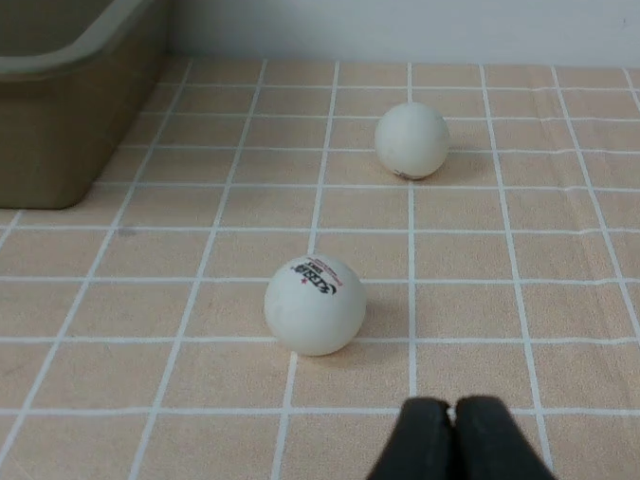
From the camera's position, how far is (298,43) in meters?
0.58

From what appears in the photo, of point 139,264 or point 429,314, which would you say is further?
point 139,264

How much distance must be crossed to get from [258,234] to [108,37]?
110mm

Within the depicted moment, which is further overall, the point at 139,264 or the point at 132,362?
the point at 139,264

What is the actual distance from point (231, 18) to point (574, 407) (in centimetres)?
36.9

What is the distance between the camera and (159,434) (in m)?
0.32

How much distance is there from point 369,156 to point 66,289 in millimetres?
175

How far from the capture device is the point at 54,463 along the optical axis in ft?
1.03

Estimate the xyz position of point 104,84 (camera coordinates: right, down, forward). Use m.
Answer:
(-0.102, -0.075, 0.431)

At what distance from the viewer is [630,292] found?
37.1cm

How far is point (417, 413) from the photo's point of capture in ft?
0.35

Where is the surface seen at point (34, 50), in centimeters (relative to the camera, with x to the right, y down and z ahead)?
(-18.2, -12.2, 58.2)

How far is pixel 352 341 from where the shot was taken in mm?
355

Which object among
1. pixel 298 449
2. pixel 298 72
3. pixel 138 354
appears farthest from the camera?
pixel 298 72

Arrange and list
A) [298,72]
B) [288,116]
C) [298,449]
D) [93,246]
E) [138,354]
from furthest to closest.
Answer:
[298,72], [288,116], [93,246], [138,354], [298,449]

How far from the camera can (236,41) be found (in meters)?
0.59

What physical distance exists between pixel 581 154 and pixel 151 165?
237 millimetres

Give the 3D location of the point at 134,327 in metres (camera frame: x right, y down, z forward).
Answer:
(-0.076, 0.036, 0.370)

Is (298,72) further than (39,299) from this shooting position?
Yes

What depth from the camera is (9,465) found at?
0.31 metres

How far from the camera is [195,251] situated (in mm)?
411

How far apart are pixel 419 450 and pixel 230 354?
0.857 feet
